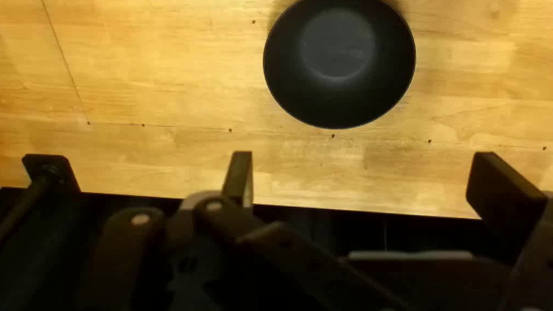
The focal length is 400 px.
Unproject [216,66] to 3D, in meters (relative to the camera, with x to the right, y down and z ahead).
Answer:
(-0.084, -0.125, 0.558)

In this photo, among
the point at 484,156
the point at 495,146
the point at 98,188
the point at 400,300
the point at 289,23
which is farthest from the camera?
the point at 98,188

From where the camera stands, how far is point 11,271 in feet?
2.478

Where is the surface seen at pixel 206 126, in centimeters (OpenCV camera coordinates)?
(-10.8, -4.5, 61.8)

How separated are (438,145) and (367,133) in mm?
108

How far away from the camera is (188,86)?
581mm

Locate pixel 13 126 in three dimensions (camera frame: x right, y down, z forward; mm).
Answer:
(-428, -48, 667)

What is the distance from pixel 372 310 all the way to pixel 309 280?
14 millimetres

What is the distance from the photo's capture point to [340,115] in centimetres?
52.1

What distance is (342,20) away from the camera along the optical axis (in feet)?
1.626

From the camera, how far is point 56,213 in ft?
2.779

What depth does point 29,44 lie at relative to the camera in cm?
57.6

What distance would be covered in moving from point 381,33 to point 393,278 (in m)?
0.445

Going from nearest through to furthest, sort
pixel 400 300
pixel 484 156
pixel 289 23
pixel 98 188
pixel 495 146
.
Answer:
pixel 400 300
pixel 484 156
pixel 289 23
pixel 495 146
pixel 98 188

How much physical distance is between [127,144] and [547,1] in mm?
618

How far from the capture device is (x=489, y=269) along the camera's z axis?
0.301 ft

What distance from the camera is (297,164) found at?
63.9 cm

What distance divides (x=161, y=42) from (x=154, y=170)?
230 mm

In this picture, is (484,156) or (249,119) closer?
(484,156)

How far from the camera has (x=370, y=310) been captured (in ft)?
0.227

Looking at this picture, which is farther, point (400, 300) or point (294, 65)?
point (294, 65)

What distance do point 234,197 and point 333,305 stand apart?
0.197 ft

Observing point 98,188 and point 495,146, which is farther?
point 98,188
